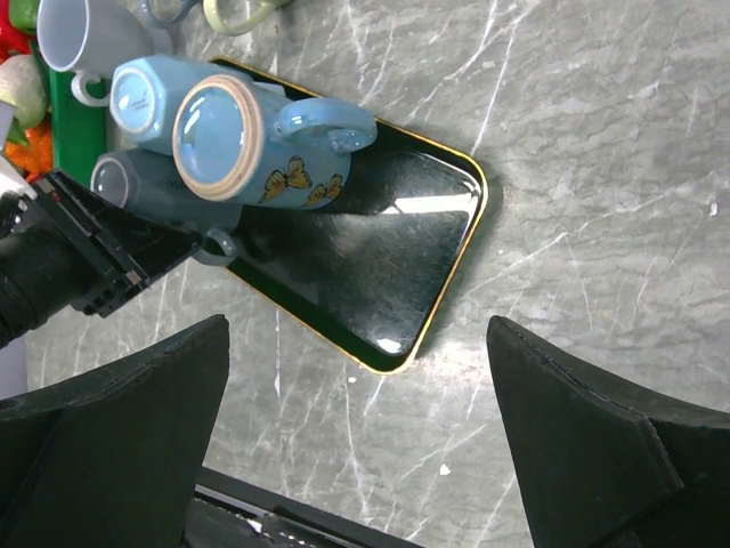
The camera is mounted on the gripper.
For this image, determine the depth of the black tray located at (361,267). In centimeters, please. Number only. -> 38.4
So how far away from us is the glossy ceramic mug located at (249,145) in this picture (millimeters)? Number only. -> 284
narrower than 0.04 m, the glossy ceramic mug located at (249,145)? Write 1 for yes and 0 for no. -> 0
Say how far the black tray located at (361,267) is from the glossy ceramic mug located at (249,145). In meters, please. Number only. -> 0.144
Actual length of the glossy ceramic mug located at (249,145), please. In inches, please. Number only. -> 5.3
